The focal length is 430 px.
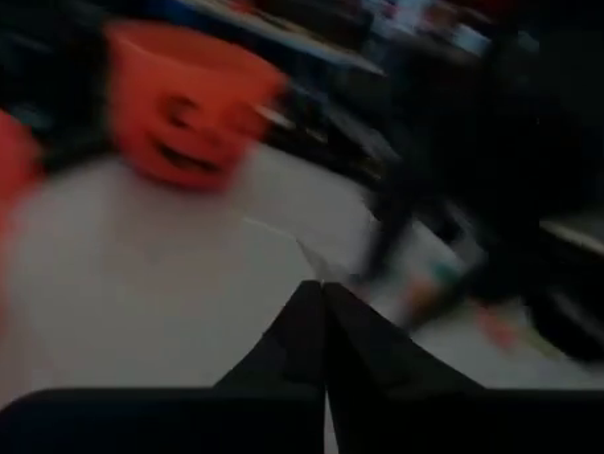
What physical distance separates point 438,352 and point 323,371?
33.2 cm

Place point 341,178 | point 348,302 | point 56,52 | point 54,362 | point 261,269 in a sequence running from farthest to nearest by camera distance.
1. point 56,52
2. point 341,178
3. point 261,269
4. point 54,362
5. point 348,302

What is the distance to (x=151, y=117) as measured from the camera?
1.327 feet

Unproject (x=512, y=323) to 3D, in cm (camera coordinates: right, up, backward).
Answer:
(21.3, -9.8, -43.7)

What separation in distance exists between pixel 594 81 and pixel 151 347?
0.270 metres

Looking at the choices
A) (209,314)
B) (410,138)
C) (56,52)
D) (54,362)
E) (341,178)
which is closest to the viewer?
(410,138)

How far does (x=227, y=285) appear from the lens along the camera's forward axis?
0.355 meters

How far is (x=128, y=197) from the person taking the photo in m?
0.418

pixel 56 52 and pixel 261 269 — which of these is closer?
pixel 261 269

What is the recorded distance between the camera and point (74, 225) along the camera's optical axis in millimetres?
355

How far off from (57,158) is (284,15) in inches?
111.12

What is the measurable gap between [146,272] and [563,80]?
297 millimetres

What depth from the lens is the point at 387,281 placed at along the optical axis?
1.419 feet

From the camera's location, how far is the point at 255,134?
0.459 meters

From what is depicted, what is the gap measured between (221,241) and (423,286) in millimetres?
213

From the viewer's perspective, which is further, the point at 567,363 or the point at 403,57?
the point at 403,57

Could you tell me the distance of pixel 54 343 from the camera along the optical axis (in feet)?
0.843

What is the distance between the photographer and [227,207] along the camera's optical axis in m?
0.460

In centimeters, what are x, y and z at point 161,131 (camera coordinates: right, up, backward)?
(-13.5, 9.2, -40.9)

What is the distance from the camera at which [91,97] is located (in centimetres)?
231.0

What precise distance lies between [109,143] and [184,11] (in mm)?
2972

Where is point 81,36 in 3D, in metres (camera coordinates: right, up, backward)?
(-1.097, 0.945, -2.079)

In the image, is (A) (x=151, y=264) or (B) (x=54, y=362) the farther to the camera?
(A) (x=151, y=264)
